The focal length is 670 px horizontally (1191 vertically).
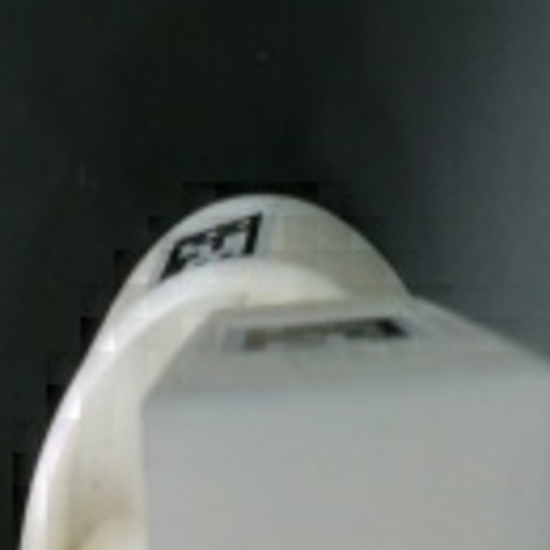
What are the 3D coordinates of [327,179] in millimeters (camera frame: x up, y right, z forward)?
(12, 12, 154)

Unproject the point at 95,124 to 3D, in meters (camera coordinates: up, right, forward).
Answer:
(0.020, -0.042, 0.156)

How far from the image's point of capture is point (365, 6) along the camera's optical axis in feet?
0.483

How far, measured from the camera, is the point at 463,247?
6.05 inches

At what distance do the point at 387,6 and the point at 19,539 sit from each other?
11.9cm

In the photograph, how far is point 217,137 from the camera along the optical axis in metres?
0.154

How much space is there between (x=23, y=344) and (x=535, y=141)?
12.4 cm

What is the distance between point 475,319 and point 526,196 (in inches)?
0.77

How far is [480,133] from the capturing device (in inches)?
5.89

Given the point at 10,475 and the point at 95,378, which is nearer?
the point at 95,378

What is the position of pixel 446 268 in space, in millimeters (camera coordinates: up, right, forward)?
(1, 40, 155)

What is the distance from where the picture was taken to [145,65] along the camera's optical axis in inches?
6.02

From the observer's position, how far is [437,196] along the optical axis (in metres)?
0.152

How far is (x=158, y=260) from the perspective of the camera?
151 mm

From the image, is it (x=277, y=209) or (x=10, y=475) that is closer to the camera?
(x=277, y=209)

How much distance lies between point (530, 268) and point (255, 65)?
0.225 feet

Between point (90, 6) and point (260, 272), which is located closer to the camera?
point (260, 272)

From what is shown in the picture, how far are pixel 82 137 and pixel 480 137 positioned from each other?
3.59 inches

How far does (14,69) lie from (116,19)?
2.5 cm

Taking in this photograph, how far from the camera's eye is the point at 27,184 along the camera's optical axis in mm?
159

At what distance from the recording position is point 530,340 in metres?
0.156
